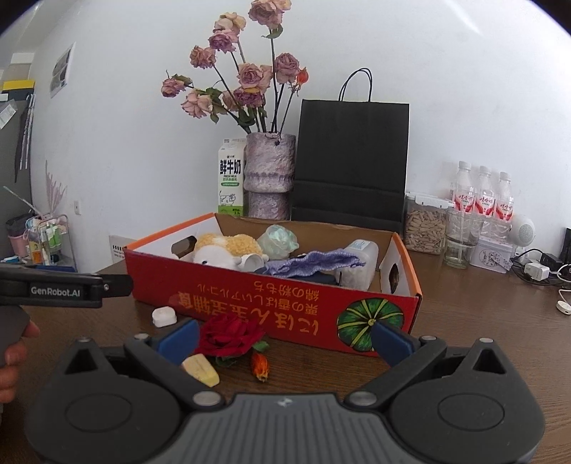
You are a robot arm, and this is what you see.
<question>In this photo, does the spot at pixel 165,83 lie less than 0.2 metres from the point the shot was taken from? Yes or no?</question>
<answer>No.</answer>
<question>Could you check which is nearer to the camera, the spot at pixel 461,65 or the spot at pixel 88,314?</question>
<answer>The spot at pixel 88,314.</answer>
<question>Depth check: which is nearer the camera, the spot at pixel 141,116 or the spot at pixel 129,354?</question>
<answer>The spot at pixel 129,354.</answer>
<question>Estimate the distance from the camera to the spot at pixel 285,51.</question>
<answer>0.590 metres.</answer>
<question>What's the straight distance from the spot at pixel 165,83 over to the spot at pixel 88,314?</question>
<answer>0.587 metres.</answer>
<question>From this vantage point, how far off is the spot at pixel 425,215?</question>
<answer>0.518 metres.</answer>
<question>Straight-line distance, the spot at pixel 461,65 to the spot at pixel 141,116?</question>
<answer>1.110 metres.</answer>
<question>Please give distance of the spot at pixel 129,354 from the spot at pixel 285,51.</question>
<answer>0.809 metres.</answer>
